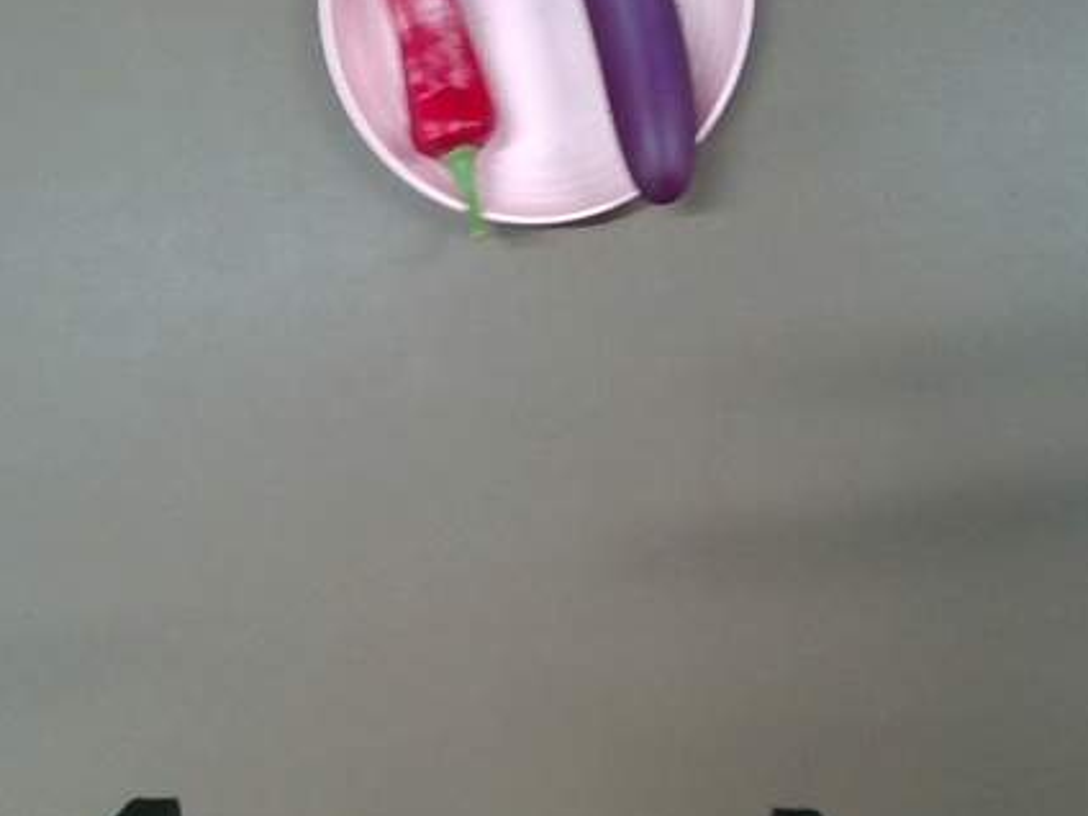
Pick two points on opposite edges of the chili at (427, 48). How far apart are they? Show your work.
Actual size ≈ 3.2 cm
Opposite edges: (401, 54), (471, 38)
Size in pixels = sqrt((471 - 401)^2 + (54 - 38)^2) = 72 px
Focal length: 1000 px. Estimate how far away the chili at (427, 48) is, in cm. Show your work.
Distance from the camera = focal length * actual size / size in pixels = 1000 * 3.2 / 72 = 44.4 cm
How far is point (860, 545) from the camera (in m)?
0.517
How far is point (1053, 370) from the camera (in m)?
0.496
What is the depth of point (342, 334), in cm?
51.1
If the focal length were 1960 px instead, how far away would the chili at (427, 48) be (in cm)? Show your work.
Distance from the camera = focal length * actual size / size in pixels = 1960 * 3.2 / 72 = 87.1 cm
